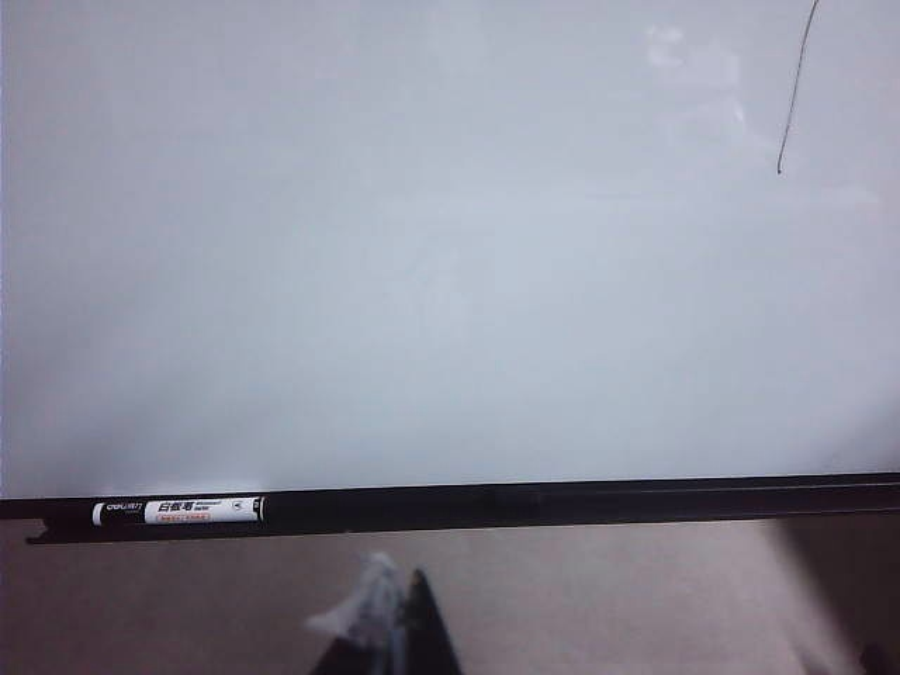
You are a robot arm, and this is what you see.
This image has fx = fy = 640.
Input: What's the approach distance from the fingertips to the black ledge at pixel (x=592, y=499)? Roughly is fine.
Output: about 11 inches
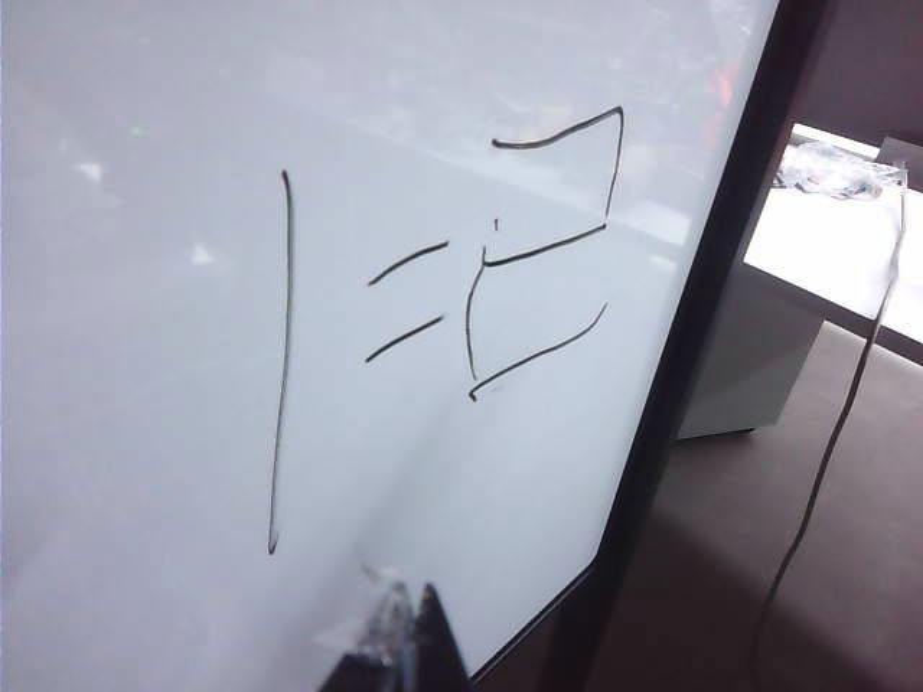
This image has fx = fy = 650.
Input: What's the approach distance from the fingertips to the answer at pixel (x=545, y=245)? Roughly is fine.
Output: about 7 inches
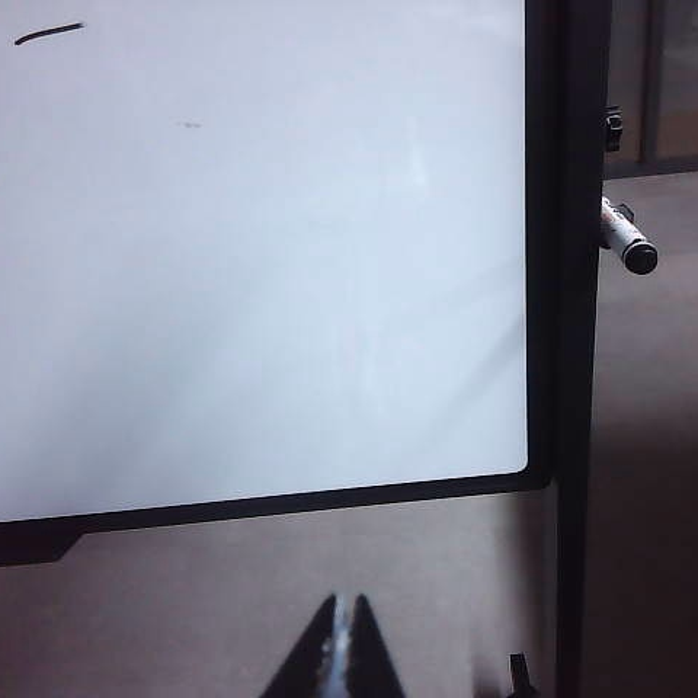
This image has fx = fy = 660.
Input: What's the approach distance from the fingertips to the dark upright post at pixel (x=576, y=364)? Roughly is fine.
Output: about 11 inches
